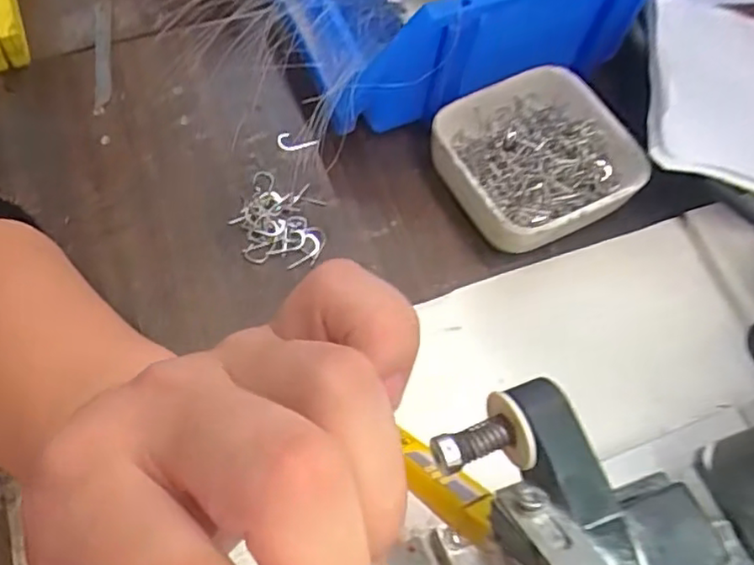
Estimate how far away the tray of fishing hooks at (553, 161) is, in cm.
31.5
